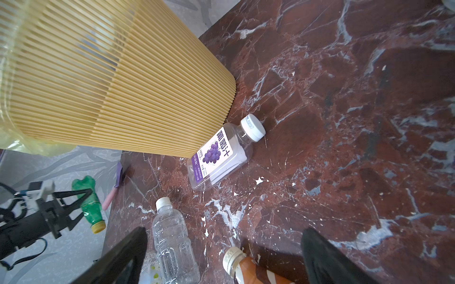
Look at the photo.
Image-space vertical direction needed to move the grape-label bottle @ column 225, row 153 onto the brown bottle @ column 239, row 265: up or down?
Down.
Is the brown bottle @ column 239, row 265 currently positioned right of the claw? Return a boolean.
True
